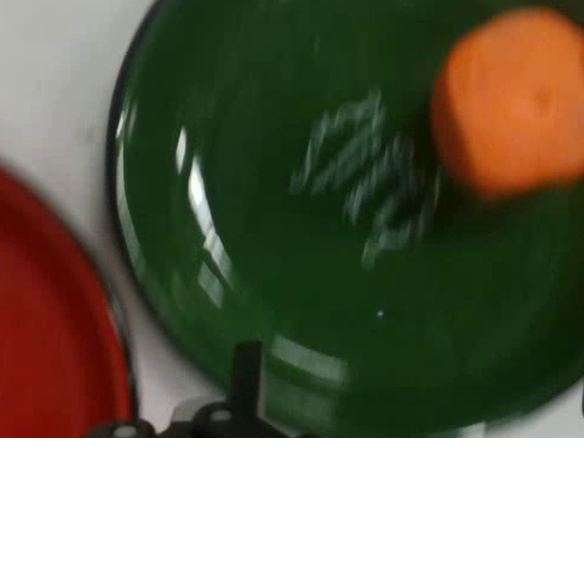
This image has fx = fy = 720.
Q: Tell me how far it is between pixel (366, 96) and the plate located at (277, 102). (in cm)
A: 3.9
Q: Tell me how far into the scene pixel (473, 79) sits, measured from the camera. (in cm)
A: 26.4
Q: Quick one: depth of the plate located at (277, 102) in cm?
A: 31.3
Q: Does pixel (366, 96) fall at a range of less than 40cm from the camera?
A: Yep.
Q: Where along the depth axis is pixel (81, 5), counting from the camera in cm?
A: 32.8
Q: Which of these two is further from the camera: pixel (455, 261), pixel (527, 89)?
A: pixel (455, 261)
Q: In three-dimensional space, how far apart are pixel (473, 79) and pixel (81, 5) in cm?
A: 17.7
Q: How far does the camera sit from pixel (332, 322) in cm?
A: 30.0
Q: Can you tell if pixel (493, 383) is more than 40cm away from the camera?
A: Nope.
